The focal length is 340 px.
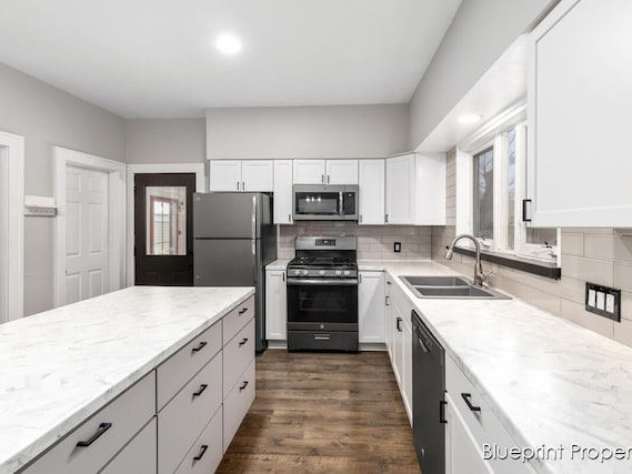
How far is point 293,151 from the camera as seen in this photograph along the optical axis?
12.4 feet

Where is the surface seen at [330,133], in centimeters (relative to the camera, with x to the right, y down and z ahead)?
(17, -115, 376)

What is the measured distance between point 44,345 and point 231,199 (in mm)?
2334

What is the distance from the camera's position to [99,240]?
3961mm

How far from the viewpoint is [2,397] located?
845 mm

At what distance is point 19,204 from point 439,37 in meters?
3.66

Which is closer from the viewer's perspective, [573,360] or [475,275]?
[573,360]

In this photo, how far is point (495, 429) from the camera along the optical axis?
0.84 meters

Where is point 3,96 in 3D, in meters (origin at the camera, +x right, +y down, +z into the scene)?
(-2.58, -1.17, 2.84)

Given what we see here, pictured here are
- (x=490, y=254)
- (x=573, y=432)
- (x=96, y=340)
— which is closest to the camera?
(x=573, y=432)

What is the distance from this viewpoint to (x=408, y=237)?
3933 mm

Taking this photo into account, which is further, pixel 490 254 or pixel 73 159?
pixel 73 159

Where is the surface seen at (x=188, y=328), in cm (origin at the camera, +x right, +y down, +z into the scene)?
(-53, 38, 142)

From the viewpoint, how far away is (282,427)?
2190mm

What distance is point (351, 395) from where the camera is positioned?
2583mm

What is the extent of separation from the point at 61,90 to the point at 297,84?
7.64 ft

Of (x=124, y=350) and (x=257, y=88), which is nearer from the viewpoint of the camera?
(x=124, y=350)

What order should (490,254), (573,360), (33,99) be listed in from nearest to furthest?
(573,360) < (490,254) < (33,99)

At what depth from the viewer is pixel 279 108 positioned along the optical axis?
380cm

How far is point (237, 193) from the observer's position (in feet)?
11.2

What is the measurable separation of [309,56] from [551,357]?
8.32 ft

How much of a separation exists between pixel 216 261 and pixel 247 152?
4.25ft

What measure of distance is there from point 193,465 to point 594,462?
143cm
